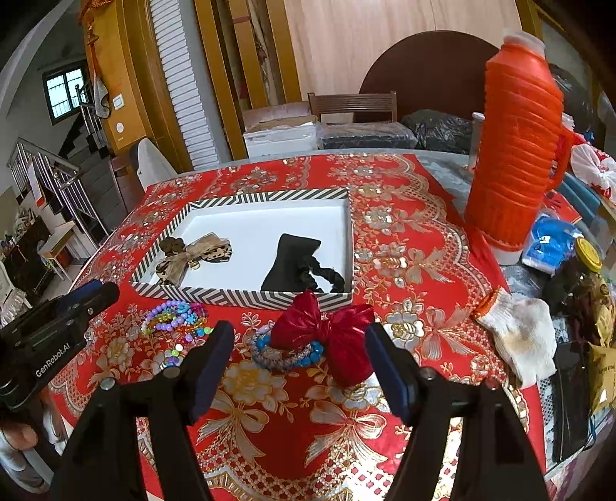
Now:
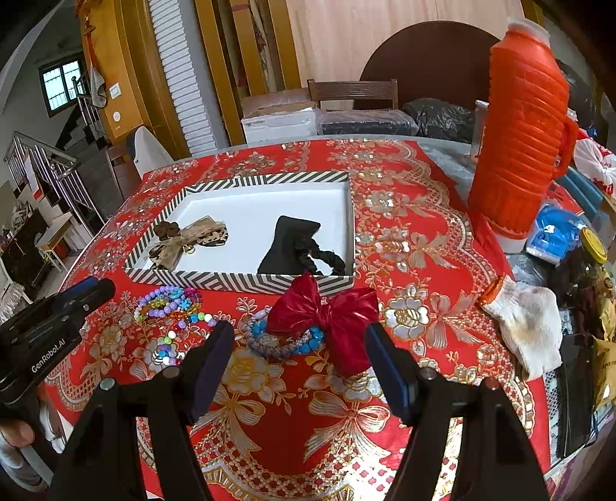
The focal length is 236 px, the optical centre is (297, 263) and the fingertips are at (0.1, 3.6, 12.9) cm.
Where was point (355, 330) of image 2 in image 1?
[353, 344]
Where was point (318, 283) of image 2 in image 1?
[318, 300]
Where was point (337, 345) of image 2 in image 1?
[337, 358]
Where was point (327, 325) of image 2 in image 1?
[327, 340]
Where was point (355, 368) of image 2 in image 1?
[353, 379]
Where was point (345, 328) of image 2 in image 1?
[344, 342]
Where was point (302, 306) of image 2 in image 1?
[304, 322]
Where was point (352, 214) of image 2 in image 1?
[351, 232]
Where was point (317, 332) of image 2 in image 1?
[318, 345]
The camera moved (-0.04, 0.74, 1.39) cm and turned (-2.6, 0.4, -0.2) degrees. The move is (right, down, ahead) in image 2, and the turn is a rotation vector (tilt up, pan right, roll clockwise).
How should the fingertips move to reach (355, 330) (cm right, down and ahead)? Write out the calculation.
In image 1: (353, 344)
Lens distortion: small
Corrected for the turn = (353, 344) rotated by (2.6, -0.4, 0.2) degrees = (350, 332)
Parallax in x = 350 − 355 = -5 px, too small to triangulate
Depth by eye ≈ 19.5 cm
Right of the camera ≈ 5.0 cm
Down from the camera ≈ 5.8 cm
From the fingertips = (right, down, depth) − fingertips = (5.0, 5.8, 19.5) − (0.1, 3.6, 12.9) = (4.9, 2.2, 6.6) cm
Would the fingertips close on that exact spot? no
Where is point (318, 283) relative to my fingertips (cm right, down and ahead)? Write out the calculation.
In image 1: (318, 300)
Lens distortion: small
Corrected for the turn = (318, 300) rotated by (2.6, -0.4, 0.2) degrees = (316, 289)
Parallax in y = 289 − 283 = 6 px, too small to triangulate
Depth by eye ≈ 23.2 cm
Right of the camera = (x − centre x) × depth ÷ focal length = (318 − 297) × 23.2 ÷ 236 = 2.1 cm
Down from the camera = (y − centre y) × depth ÷ focal length = (283 − 263) × 23.2 ÷ 236 = 2.0 cm
From the fingertips = (right, down, depth) − fingertips = (2.1, 2.0, 23.2) − (0.1, 3.6, 12.9) = (2.0, -1.6, 10.3) cm
Would the fingertips close on that exact spot? no
